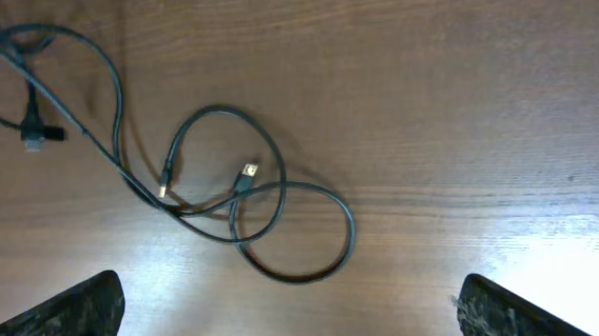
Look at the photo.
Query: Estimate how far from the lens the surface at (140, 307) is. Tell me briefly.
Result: 43 centimetres.
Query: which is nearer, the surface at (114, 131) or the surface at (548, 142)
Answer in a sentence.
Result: The surface at (548, 142) is closer.
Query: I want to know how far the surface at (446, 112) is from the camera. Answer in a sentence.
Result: That's 28 centimetres.
